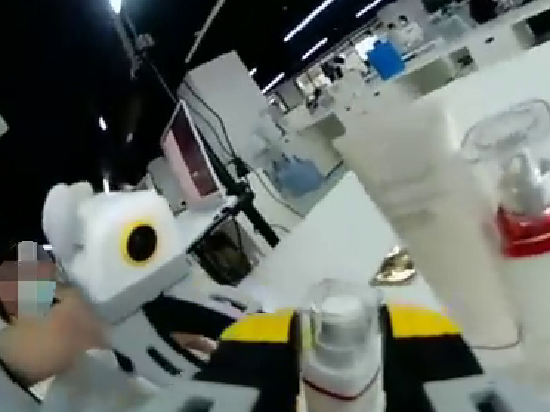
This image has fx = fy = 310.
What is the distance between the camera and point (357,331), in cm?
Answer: The camera is separated from point (357,331) by 10.2cm.
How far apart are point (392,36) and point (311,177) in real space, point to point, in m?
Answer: The straight-line distance between point (392,36) and point (311,177) is 3.162m.
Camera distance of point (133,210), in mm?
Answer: Seen from the camera, point (133,210) lies at a depth of 163mm.
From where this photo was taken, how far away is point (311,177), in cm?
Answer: The camera is separated from point (311,177) by 367.7cm.
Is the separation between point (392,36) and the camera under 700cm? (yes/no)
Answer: yes
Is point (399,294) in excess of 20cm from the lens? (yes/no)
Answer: yes
